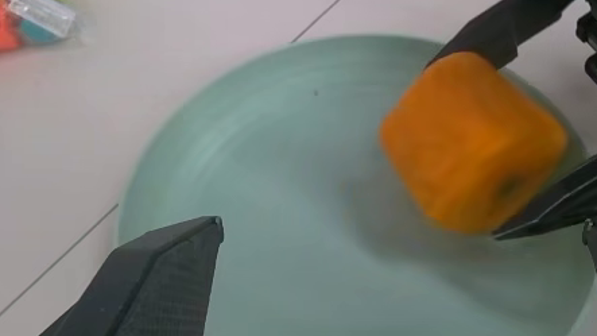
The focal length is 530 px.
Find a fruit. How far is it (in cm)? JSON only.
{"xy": [472, 146], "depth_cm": 16.8}
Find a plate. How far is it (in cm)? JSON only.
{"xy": [275, 315], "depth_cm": 19.7}
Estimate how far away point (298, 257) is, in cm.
21.2
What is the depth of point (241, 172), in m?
0.237
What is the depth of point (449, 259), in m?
0.206
